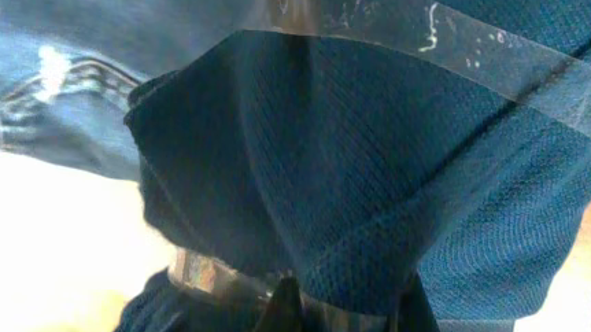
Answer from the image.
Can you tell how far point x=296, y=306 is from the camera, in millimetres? 75
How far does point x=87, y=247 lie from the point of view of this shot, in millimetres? 373
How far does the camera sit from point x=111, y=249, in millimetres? 370
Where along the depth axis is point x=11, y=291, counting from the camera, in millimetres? 393
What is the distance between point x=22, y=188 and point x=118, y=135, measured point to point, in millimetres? 179
